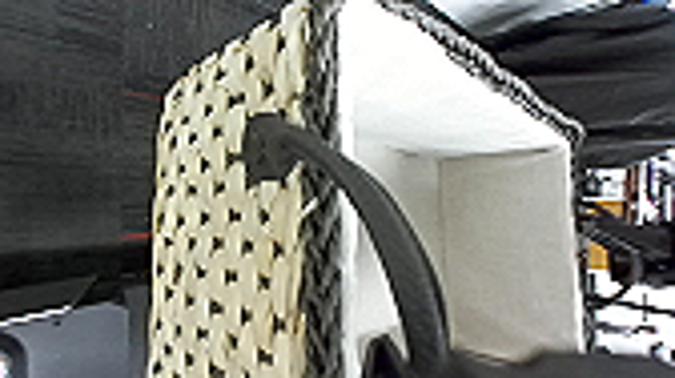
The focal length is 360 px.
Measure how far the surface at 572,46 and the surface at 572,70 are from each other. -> approximately 0.10 m
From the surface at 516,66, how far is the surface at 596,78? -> approximately 0.28 m
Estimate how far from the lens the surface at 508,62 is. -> approximately 1.45 m
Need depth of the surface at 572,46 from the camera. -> approximately 1.33 m
